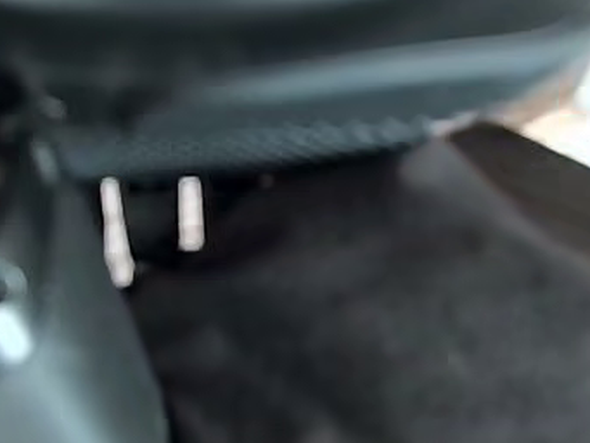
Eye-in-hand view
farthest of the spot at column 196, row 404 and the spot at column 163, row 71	The spot at column 196, row 404
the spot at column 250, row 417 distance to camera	4 inches
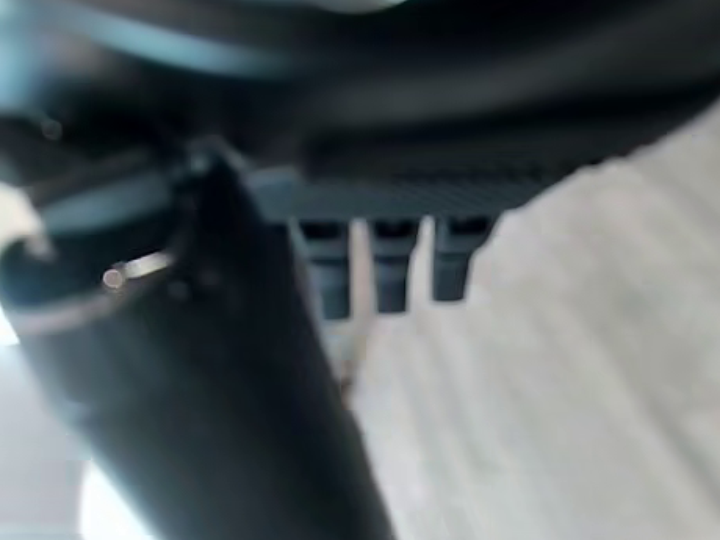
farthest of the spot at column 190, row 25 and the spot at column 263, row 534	The spot at column 263, row 534
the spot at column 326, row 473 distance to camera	4 inches
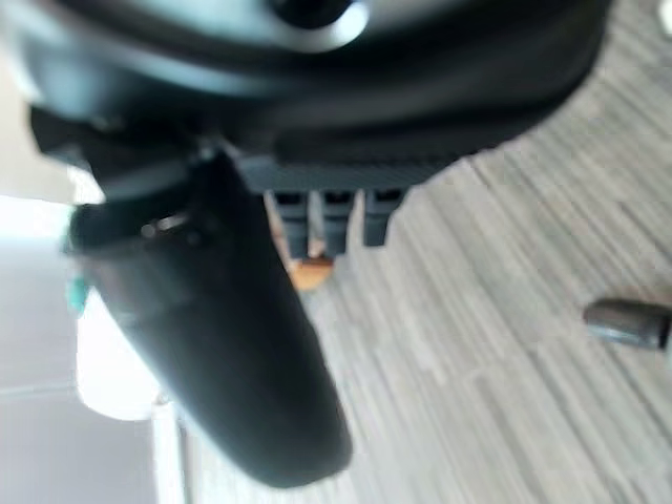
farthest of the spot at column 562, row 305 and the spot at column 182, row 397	The spot at column 562, row 305
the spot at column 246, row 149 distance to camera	3 inches
